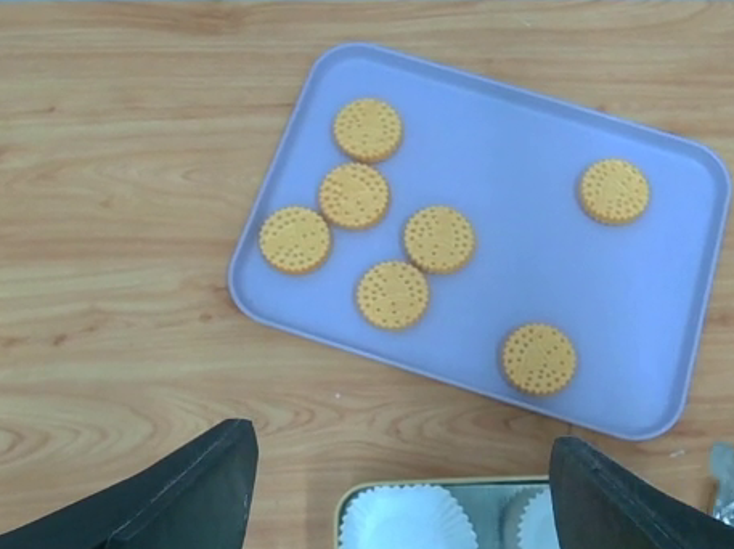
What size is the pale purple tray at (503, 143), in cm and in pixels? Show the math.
True span ≈ 31.1 cm
Edges: (272, 167), (705, 305)
Span in pixels = √((705 − 272)² + (305 − 167)²) = 454 px
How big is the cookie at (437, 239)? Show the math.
True span ≈ 4.7 cm
Edges: (403, 239), (474, 239)
Span in pixels = 474 − 403 = 71 px
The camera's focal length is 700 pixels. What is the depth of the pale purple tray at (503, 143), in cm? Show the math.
Depth = focal length × true span / span in pixels = 700 × 31.1 / 454 = 48.0 cm
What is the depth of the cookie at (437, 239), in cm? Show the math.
Depth = focal length × true span / span in pixels = 700 × 4.7 / 71 = 46.3 cm
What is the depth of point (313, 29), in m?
0.517
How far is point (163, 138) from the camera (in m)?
0.491
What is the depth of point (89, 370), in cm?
44.9
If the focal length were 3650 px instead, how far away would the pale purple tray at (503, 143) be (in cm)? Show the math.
Depth = focal length × true span / span in pixels = 3650 × 31.1 / 454 = 250.0 cm
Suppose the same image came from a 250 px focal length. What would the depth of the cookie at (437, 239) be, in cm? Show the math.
Depth = focal length × true span / span in pixels = 250 × 4.7 / 71 = 16.5 cm
